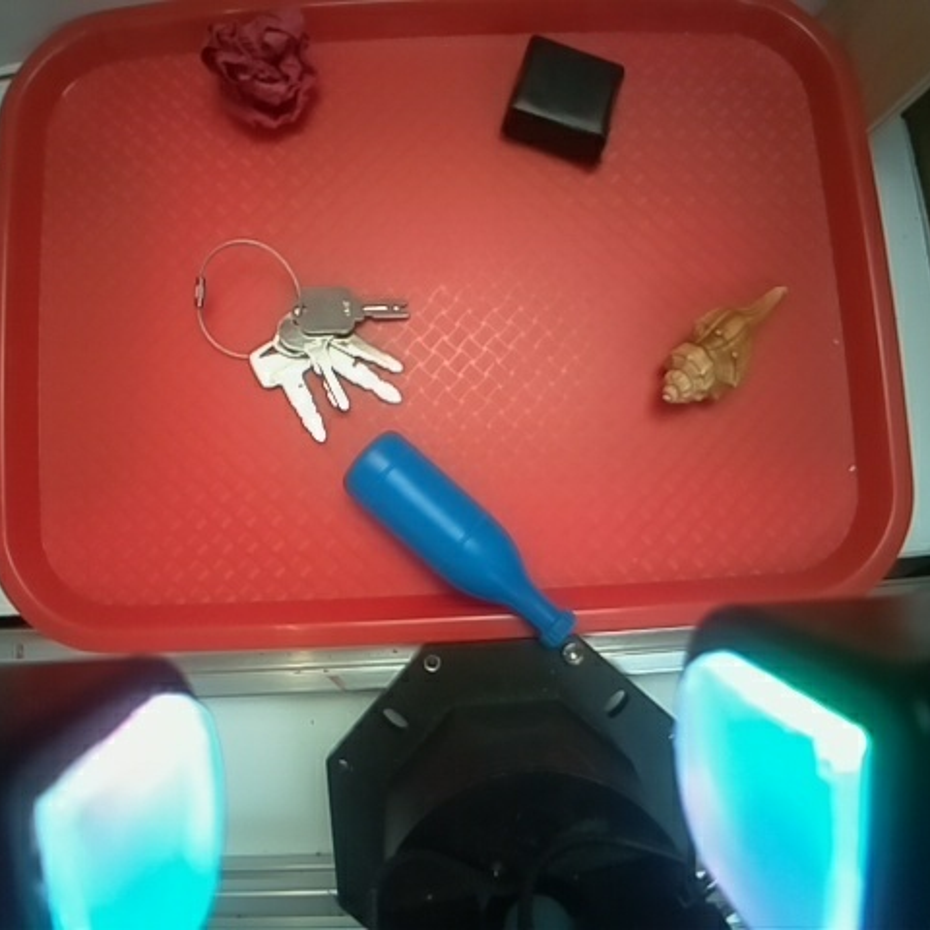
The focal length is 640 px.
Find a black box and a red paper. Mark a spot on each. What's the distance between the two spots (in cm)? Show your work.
Black box: pixel (564, 99), depth ≈ 28.8 cm
Red paper: pixel (264, 66), depth ≈ 28.1 cm
Offset across the image ≈ 13.8 cm
Depth offset = 28.8 − 28.1 = 0.7 cm
Straight-line distance = √(offset across the image² + depth offset²) = √(13.8² + 0.7²) = 13.8 cm
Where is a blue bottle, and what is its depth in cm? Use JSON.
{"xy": [450, 533], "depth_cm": 26.0}
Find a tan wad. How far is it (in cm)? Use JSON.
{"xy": [719, 349], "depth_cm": 26.5}
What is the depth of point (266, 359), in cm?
29.4
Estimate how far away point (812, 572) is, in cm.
28.7
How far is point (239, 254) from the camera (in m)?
0.302
